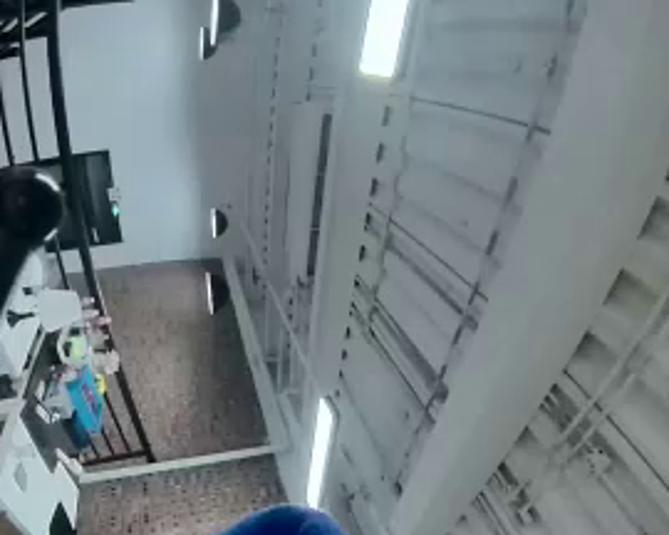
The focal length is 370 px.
[request] What distance separates the point at (335, 310) from the camera?
[reply] approximately 3.17 metres
[request] How far away from the viewer does the point at (595, 471) sit?
[reply] approximately 1.03 metres
[request] Of the point at (533, 127) and the point at (429, 298), which is a longer way from the camera?
[reply] the point at (429, 298)
[request] Out of the point at (496, 533) and the point at (600, 513), which is closer in?
[reply] the point at (600, 513)
[request] Please estimate how far the point at (429, 298) lies from the point at (533, 127).
[reply] approximately 1.02 metres
